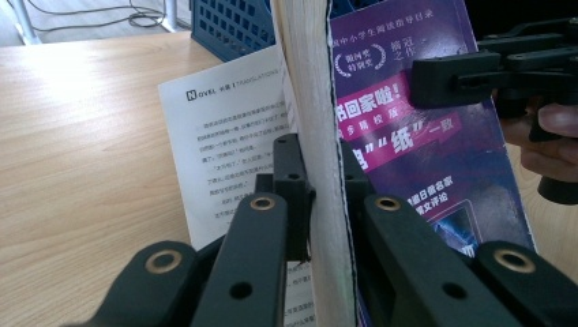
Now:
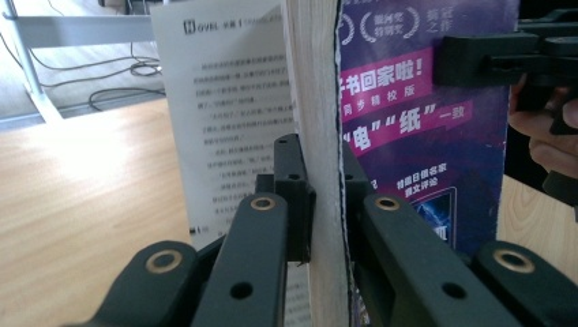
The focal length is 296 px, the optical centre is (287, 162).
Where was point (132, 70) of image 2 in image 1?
[131, 20]
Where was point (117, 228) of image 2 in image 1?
[104, 151]
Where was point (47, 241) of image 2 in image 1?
[26, 158]
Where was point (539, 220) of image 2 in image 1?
hidden
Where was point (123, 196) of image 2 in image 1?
[111, 122]
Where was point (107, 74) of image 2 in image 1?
[104, 22]
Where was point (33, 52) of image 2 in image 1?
out of view
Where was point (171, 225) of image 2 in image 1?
[161, 154]
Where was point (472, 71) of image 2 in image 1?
moved
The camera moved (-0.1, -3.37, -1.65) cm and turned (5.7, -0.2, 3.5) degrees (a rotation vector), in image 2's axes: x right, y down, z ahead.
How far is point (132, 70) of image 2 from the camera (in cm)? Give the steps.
In image 1: (131, 20)
Lens distortion: small
Without the rotation = (131, 20) rotated by (-5.7, 0.2, -3.5) degrees = (131, 64)
Shift in y = 64 - 70 = -6 px, too small to triangulate
Depth ≈ 185.5 cm
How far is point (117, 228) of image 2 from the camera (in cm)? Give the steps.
In image 1: (104, 151)
Lens distortion: small
Without the rotation = (104, 151) rotated by (-5.7, 0.2, -3.5) degrees = (105, 192)
Shift in y = 192 - 228 = -36 px
Pixels from centre = 192 - 162 = 30 px
Depth = (focal length × move down - pixels from centre × move ahead) / shift = (296 × (-3.37) - 30 × (-1.65)) / (-36) = (-997.52 - (-49.5)) / (-36) = -948.02 / (-36) = 26.3 cm
